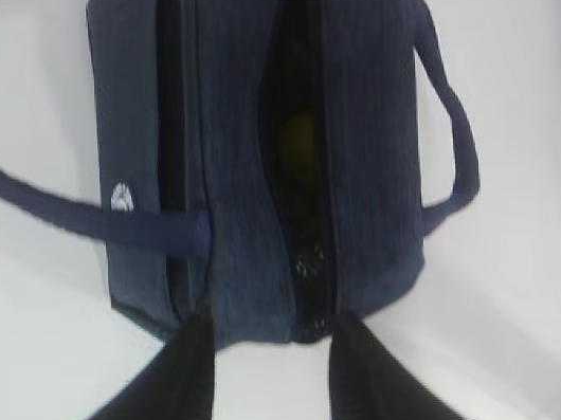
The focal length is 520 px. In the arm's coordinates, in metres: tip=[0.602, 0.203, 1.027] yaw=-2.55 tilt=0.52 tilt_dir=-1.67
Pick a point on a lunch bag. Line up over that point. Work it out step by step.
Lunch bag: pixel (243, 134)
Where the gripper would land: (169, 291)
Gap right in the picture ≈ 0.022 m
Gap up in the picture ≈ 0.071 m
Picture right, in the arm's axes = (cos(yaw), sin(yaw)) = (cos(-2.55), sin(-2.55)) = (-0.830, -0.558)
Picture up, in the arm's axes = (-sin(yaw), cos(yaw)) = (0.558, -0.830)
Move = gap right × picture right + gap up × picture up = 0.022 × (-0.830, -0.558) + 0.071 × (0.558, -0.830) = (0.021, -0.071) m
New position = tip + move = (0.602, 0.203) + (0.021, -0.071) = (0.623, 0.132) m
Length of the move = √(0.021² + (-0.071)²) = 0.074 m
Lined up before the move (within 0.02 m)? 0.074 ≥ 0.02, so no
